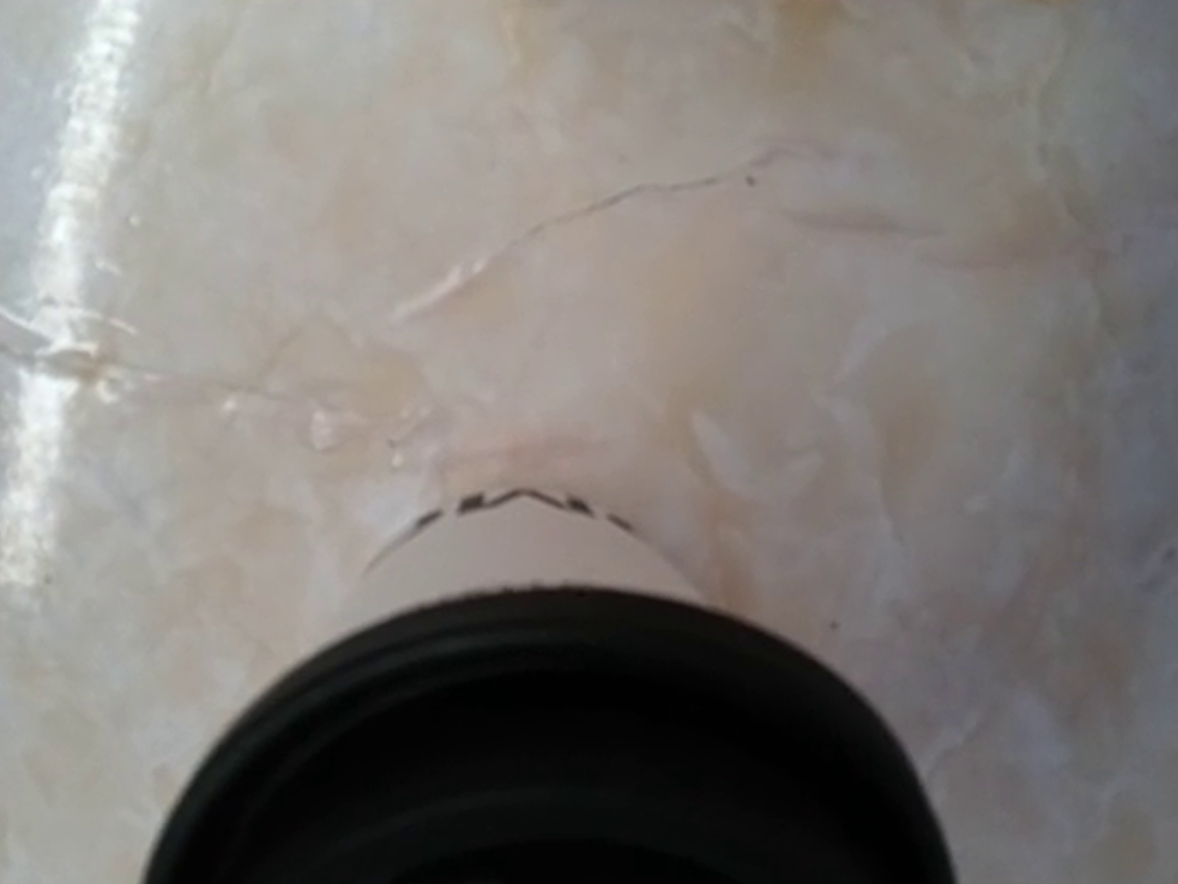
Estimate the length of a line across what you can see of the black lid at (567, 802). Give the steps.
Actual size ~ 7.0 cm
Edge pixels: (181, 802), (926, 802)
Apparent size = 926 - 181 = 745 px
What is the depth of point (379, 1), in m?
0.189
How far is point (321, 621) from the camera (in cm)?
21.7
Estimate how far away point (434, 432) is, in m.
0.209
